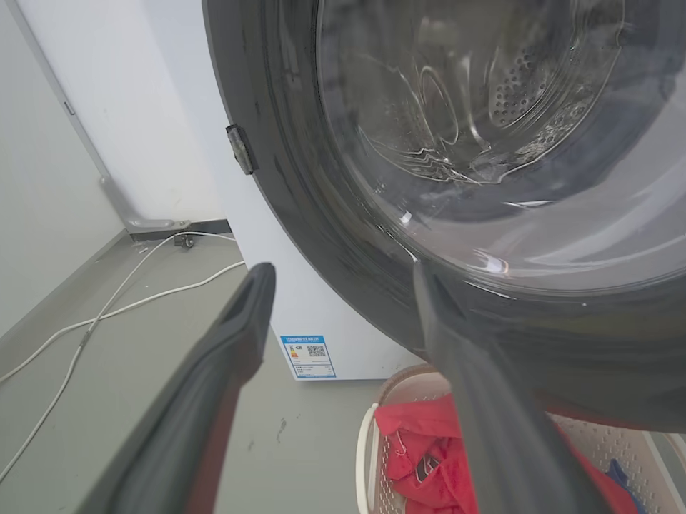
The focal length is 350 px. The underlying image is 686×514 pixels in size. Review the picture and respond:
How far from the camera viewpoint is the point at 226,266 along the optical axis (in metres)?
1.02

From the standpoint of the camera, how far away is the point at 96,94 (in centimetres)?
95.3

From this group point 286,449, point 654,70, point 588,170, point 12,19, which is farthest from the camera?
point 12,19

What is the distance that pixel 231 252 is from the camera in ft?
3.54

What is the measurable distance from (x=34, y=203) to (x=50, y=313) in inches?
11.27

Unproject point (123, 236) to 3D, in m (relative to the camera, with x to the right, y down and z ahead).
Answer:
(-0.715, -0.067, 1.173)

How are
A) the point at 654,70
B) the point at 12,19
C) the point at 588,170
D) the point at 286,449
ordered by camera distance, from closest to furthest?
the point at 654,70, the point at 588,170, the point at 286,449, the point at 12,19

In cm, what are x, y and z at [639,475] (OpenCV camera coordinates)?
(31.4, 23.3, 34.5)

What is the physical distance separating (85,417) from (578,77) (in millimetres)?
954

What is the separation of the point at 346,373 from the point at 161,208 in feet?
2.94

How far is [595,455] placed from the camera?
407mm

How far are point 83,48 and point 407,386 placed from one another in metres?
1.11

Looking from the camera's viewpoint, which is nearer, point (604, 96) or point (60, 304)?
point (604, 96)

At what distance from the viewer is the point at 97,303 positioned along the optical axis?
3.285 ft

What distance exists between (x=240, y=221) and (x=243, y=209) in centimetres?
1.9

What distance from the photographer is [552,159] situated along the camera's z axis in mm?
369

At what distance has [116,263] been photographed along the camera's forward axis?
113.9 cm

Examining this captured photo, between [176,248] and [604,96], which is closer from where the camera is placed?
[604,96]

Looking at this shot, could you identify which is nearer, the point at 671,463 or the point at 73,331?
the point at 671,463

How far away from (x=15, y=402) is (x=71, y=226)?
465 mm

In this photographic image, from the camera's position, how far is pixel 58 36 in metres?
0.87

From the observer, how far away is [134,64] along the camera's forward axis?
893mm

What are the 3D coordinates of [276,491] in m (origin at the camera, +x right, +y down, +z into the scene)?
(-0.096, 0.338, 0.512)
